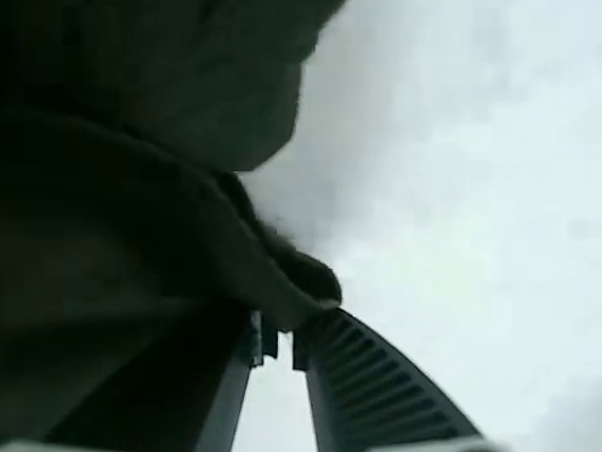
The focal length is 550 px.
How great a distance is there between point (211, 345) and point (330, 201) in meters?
0.040

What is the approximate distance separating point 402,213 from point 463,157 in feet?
0.059

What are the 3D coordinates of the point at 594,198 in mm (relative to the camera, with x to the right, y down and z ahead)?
(60, -6, 115)

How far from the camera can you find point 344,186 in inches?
4.71

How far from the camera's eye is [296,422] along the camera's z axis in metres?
0.173

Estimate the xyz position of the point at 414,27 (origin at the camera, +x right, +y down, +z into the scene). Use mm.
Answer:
(20, -35, 98)

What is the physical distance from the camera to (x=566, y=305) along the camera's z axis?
0.435 feet

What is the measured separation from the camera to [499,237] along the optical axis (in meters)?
0.123

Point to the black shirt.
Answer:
[91,171]

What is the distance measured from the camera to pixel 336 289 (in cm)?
13.8

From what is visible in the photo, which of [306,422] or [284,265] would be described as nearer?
[284,265]

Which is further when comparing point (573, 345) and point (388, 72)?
point (573, 345)

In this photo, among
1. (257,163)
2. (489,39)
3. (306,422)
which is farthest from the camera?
(306,422)

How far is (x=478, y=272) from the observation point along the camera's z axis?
129 millimetres

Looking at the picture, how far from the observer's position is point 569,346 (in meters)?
0.141

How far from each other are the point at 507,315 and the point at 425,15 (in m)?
0.077

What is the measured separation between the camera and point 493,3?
0.306 feet
